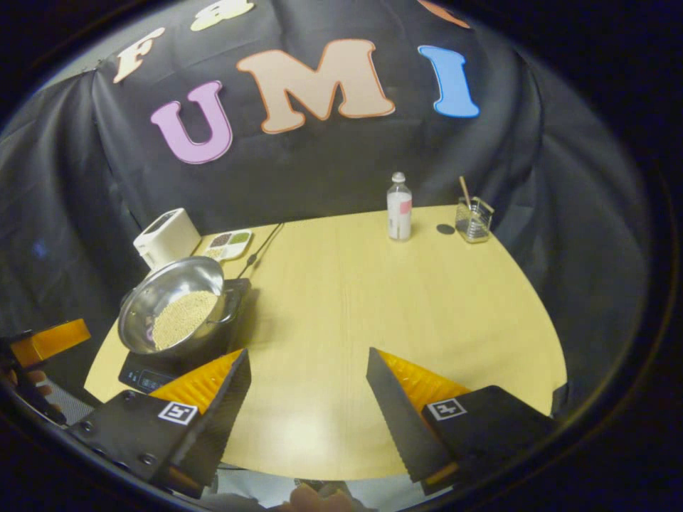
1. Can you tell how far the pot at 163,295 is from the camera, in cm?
About 39 centimeters.
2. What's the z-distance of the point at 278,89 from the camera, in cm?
The point at 278,89 sits about 42 centimeters away.
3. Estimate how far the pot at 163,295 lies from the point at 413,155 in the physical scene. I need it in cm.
Looks like 78 centimeters.
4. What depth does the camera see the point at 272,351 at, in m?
About 0.38 meters.
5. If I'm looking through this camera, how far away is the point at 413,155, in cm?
Looks like 59 centimeters.
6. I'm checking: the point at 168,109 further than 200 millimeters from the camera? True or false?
true
